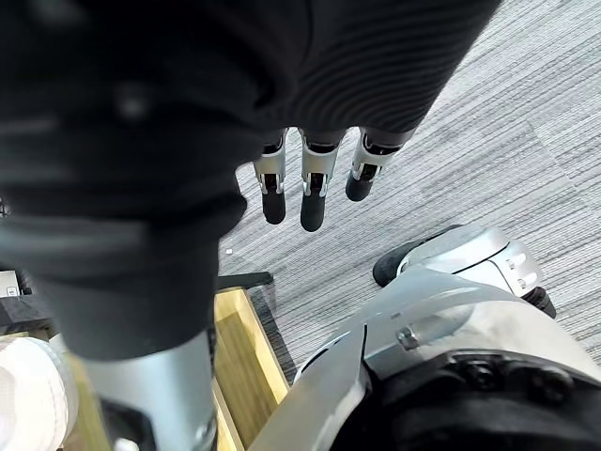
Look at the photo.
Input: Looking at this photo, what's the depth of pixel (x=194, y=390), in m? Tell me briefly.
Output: The range from the camera to pixel (x=194, y=390) is 0.065 m.
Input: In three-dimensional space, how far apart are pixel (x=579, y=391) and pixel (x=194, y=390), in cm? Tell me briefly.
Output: From pixel (x=579, y=391) to pixel (x=194, y=390) it is 9.9 cm.
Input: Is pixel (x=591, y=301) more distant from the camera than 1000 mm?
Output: No.
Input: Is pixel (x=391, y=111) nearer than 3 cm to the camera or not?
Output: No.
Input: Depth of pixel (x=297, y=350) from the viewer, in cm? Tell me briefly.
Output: Pixel (x=297, y=350) is at a depth of 57.1 cm.
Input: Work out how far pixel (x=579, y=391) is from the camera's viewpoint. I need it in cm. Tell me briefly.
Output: The distance between the lens and pixel (x=579, y=391) is 7.2 cm.
